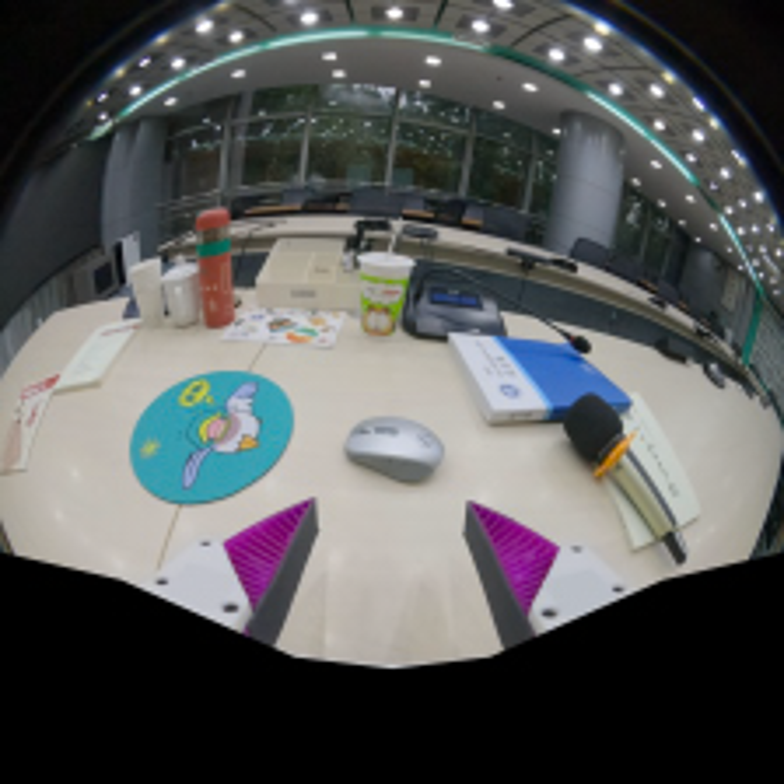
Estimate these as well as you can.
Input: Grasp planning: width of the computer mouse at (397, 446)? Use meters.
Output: 0.06 m
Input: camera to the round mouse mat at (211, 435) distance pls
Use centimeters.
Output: 30 cm
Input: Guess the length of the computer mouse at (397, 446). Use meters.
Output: 0.09 m
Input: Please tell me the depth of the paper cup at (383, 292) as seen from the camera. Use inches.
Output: 18 in
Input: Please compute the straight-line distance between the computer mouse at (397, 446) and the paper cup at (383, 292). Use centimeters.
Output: 27 cm
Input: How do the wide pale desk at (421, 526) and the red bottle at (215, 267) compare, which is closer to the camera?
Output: The wide pale desk
